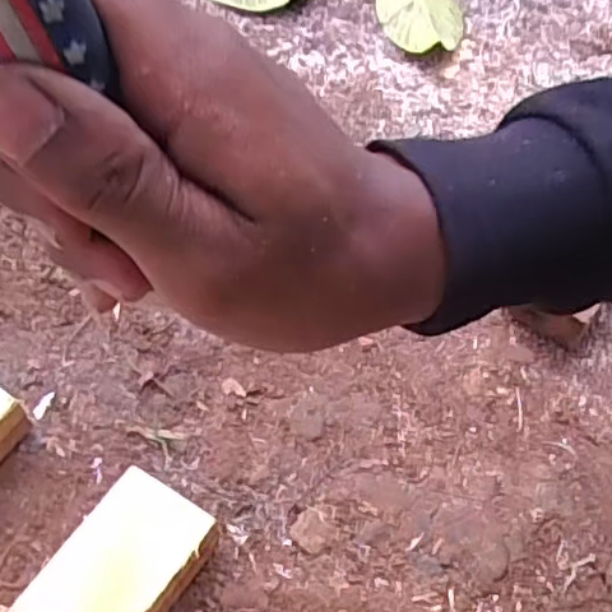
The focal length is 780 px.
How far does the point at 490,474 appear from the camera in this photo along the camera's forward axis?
0.458 meters

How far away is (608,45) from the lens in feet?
2.203

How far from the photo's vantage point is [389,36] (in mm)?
672

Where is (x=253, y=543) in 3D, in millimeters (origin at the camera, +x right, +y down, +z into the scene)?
(-29, 135, 440)

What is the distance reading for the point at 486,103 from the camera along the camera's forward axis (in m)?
0.628

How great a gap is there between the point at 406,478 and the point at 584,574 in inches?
4.48

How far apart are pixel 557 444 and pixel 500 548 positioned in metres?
0.079

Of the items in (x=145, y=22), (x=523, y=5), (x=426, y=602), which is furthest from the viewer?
(x=523, y=5)

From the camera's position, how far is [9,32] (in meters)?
0.148

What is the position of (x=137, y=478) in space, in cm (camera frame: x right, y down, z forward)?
(-9.0, 9.3, 42.4)

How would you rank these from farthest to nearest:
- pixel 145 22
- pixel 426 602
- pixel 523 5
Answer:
pixel 523 5 → pixel 426 602 → pixel 145 22

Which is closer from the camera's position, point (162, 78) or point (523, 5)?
point (162, 78)

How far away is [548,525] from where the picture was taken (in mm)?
442

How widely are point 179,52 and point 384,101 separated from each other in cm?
49.0

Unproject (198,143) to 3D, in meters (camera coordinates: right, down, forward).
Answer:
(-0.023, -0.035, 0.169)

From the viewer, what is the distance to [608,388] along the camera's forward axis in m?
0.491

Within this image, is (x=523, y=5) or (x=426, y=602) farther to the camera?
(x=523, y=5)

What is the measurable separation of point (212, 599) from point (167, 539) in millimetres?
46

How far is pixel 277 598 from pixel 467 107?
40.8 cm

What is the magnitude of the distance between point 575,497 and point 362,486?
127mm

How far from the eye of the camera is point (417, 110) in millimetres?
630

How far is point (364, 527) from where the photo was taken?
1.444ft

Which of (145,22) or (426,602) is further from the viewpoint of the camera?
(426,602)
